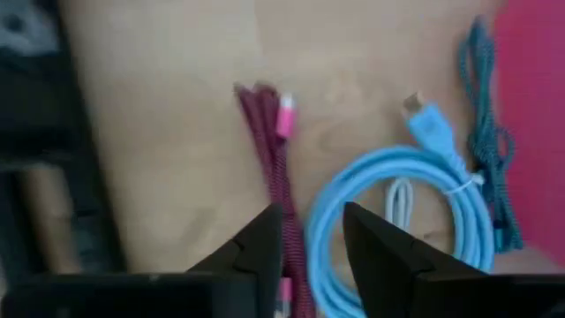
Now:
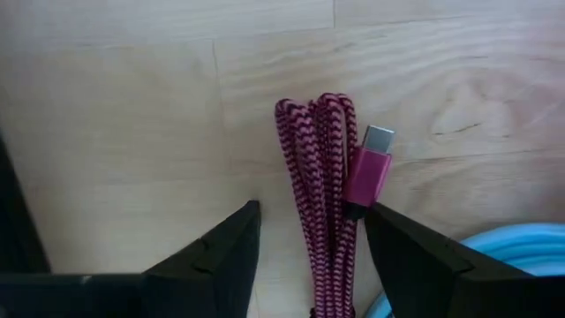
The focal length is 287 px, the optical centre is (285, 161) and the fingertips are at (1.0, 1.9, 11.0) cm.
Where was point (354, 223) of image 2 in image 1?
[283, 149]
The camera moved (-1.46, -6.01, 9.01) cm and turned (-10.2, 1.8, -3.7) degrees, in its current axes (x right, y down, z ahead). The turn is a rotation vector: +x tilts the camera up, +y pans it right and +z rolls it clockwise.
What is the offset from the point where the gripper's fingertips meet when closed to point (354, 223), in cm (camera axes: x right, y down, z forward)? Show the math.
Match in image 1: (283, 149)
Lens distortion: small
Corrected for the turn = (283, 149) rotated by (10.2, -1.8, 3.7) degrees = (276, 96)
Shift in y = 96 - 223 = -127 px
Pixels from centre = 96 - 161 = -65 px
Depth = (focal length * move down - pixels from centre * move ahead) / shift = (287 * (-6.01) - (-65) * 9.01) / (-127) = (-1724.87 - (-585.65)) / (-127) = -1139.22 / (-127) = 9.0 cm
Right of the camera = (x - centre x) * depth / focal length = (354 - 285) * 9.0 / 287 = 2.2 cm
Down from the camera = (y - centre y) * depth / focal length = (223 - 161) * 9.0 / 287 = 1.9 cm
Offset = (right, down, depth) - fingertips = (2.2, 1.9, 9.0) - (1.0, 1.9, 11.0) = (1.2, 0.0, -2.0) cm
Between the fingers? yes
